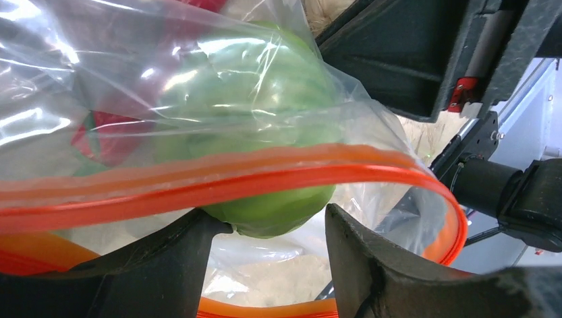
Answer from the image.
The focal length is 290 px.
- Depth reading at the spot at pixel (456, 193)? Use centimeters. Digits only.
= 35.5
- Of the spot at pixel (546, 281) and the spot at pixel (445, 182), which sits deeper in the scene?
= spot at pixel (445, 182)
- Can you measure the spot at pixel (546, 281) to the spot at pixel (191, 19)? Use centimeters. Digits only.
= 15.5
